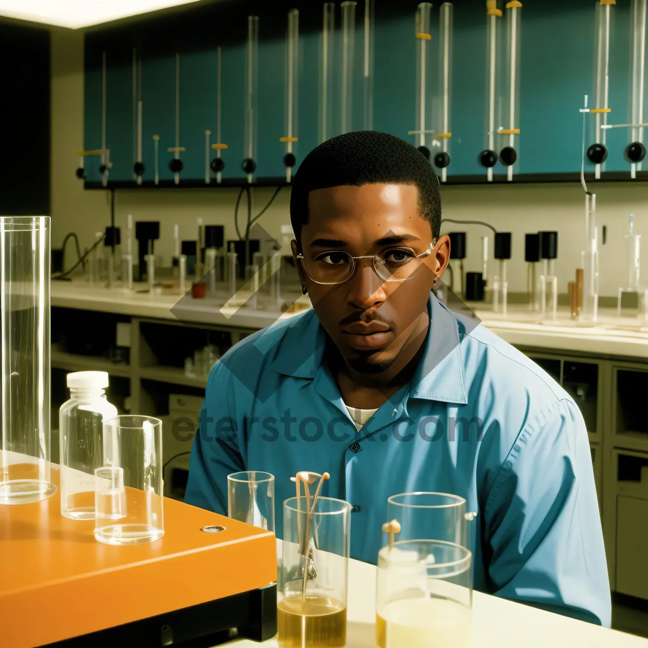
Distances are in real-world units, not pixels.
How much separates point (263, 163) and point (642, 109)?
1.74 m

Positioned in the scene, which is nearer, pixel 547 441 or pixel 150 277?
pixel 547 441

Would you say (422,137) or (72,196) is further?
(72,196)

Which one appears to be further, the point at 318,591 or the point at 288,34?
the point at 288,34

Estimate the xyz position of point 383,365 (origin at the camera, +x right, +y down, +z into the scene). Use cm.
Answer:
(9, 6, 128)

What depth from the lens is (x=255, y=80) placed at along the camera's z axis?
3.96 metres

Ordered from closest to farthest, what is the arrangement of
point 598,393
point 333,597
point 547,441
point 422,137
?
point 333,597, point 547,441, point 598,393, point 422,137

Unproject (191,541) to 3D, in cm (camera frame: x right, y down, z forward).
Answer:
(-12, 21, 79)

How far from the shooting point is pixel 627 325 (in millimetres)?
2666

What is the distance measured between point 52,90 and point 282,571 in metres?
4.69

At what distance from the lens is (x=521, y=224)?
10.9 feet

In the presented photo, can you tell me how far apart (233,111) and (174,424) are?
159 centimetres

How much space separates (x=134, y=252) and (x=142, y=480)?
12.4 feet

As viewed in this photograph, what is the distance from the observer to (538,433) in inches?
46.8

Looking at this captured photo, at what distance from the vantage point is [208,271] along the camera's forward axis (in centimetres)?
380

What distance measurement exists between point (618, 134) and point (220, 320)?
1.59 metres

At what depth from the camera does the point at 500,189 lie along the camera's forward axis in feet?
11.0

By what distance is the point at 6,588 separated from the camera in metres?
0.68

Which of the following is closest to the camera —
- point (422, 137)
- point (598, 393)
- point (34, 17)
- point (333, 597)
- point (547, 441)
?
point (333, 597)

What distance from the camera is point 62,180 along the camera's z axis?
495cm

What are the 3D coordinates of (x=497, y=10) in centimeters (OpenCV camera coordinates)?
(65, -117, 313)

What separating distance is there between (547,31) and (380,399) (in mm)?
2264

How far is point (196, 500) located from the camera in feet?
4.52
